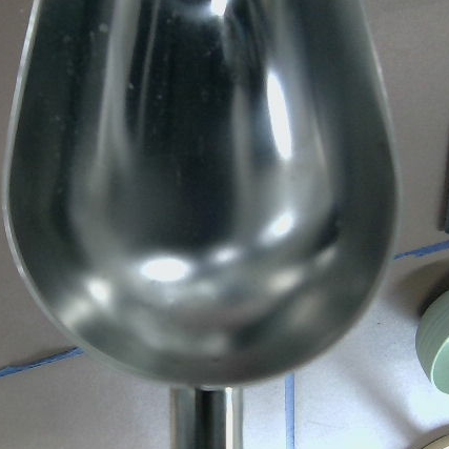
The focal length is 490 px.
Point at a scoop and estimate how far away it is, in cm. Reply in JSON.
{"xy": [202, 186], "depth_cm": 15.2}
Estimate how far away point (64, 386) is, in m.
0.44
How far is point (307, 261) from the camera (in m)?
0.15
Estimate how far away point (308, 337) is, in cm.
13.4
